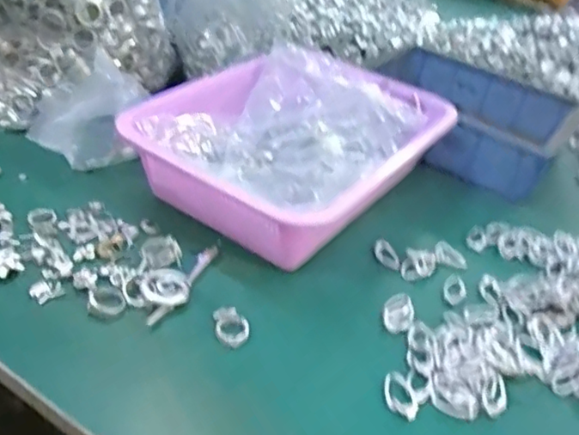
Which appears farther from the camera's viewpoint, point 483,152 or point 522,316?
point 483,152

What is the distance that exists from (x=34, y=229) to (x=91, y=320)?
4.41 inches

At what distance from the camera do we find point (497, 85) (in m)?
0.77

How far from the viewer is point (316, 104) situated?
0.63 m

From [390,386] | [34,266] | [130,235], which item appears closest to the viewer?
[390,386]

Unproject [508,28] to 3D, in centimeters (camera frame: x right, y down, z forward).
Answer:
(32.3, -27.8, 89.1)

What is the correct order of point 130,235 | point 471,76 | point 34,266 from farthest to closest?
point 471,76, point 130,235, point 34,266

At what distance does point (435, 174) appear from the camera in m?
0.66

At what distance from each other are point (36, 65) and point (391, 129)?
0.37 meters

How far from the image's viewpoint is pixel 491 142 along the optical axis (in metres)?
0.64

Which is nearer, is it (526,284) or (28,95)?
(526,284)

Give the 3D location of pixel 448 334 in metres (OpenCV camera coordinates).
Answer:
(0.123, 0.091, 0.467)

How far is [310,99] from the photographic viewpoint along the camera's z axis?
0.63m

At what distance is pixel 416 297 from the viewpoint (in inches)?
19.99

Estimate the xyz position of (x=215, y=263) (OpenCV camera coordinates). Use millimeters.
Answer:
(-62, 38, 505)

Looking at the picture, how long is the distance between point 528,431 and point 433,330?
0.314 ft

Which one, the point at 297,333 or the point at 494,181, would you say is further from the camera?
the point at 494,181

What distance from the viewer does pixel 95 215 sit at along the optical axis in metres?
0.53

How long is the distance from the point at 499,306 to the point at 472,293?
24 millimetres

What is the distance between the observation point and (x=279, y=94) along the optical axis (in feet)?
2.16

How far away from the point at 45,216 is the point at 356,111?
0.32 m

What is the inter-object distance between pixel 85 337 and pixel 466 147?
430 millimetres

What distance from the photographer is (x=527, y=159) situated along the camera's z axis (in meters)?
0.63
